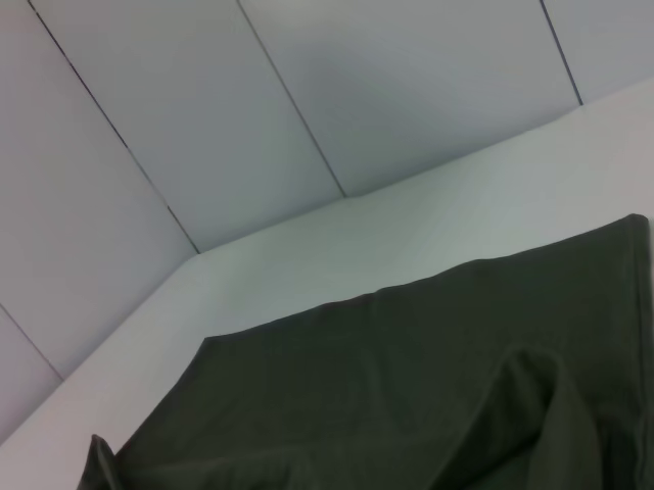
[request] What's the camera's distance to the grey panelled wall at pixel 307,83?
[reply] 97.3 cm, roughly.
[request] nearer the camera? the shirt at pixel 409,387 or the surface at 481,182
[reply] The shirt at pixel 409,387, I think.
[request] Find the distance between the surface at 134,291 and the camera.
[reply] That's 115.0 cm.
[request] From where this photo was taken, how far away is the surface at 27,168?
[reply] About 103.2 cm from the camera.
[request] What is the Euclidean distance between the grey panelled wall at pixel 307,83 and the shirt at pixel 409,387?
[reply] Around 61.6 cm, point to point.
